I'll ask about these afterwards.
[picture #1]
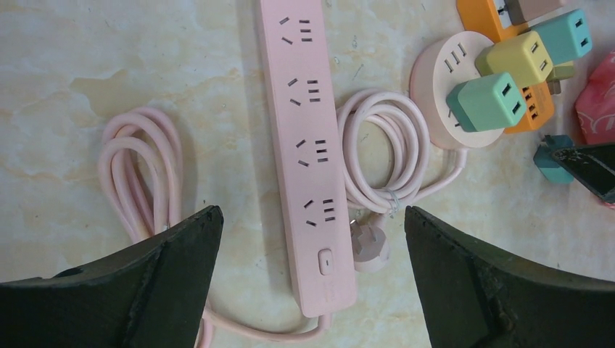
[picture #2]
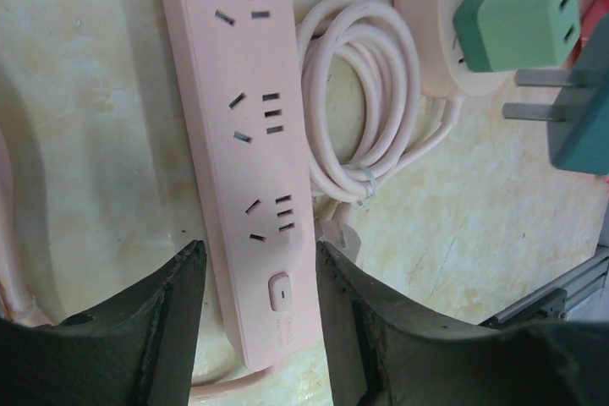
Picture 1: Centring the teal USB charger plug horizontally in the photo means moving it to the left.
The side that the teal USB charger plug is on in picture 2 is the right.
